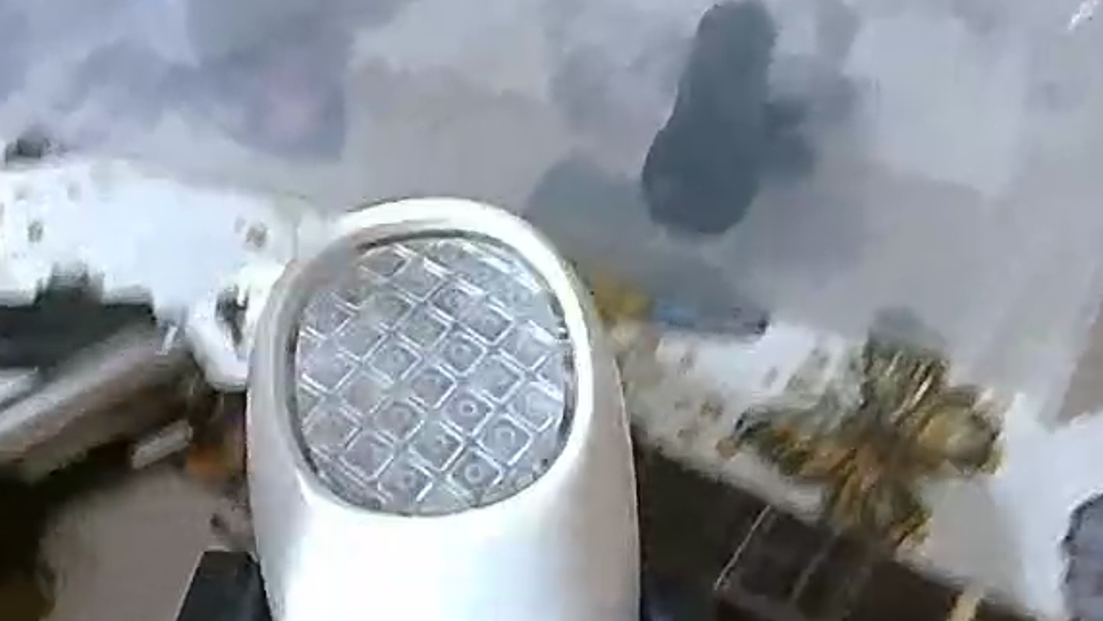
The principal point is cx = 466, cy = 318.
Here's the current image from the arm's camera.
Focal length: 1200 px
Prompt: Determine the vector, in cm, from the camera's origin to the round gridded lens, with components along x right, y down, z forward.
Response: 0.0, 0.8, 10.6

